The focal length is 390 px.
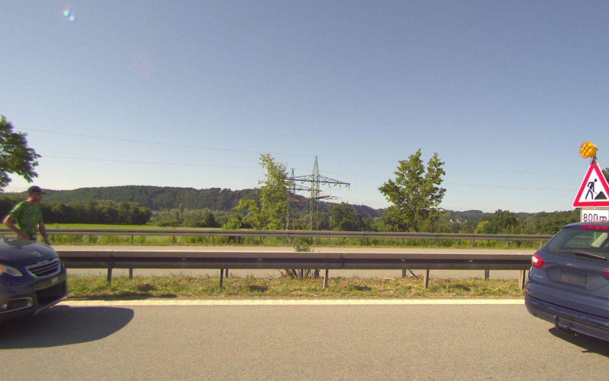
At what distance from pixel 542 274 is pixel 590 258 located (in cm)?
53

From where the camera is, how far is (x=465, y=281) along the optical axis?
783 cm

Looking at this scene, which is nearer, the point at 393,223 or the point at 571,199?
the point at 571,199

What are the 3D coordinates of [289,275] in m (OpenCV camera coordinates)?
(-0.32, 1.72, 8.15)

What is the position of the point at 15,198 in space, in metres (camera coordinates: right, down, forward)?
(-4.42, 0.12, 6.05)

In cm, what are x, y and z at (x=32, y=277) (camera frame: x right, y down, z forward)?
(-314, 97, 452)

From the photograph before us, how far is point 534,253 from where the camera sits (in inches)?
189

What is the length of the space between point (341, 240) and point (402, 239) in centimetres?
365

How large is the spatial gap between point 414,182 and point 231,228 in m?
15.9

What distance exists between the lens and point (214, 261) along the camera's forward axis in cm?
685

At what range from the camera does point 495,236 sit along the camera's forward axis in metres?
21.2

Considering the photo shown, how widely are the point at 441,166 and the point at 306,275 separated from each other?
2229 cm

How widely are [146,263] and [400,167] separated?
76.4 ft

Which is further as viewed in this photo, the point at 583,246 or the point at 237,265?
the point at 237,265

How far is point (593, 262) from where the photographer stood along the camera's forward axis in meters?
4.04

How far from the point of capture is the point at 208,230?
19817 mm

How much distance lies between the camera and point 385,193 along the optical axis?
1086 inches

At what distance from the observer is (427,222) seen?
24594 millimetres

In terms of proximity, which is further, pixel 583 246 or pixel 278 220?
pixel 278 220

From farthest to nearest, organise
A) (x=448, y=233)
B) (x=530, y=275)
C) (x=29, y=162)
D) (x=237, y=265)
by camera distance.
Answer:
1. (x=29, y=162)
2. (x=448, y=233)
3. (x=237, y=265)
4. (x=530, y=275)

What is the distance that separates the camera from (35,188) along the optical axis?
625 centimetres

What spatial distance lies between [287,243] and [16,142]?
19.0 metres

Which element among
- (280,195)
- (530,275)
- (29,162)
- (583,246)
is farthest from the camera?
(29,162)
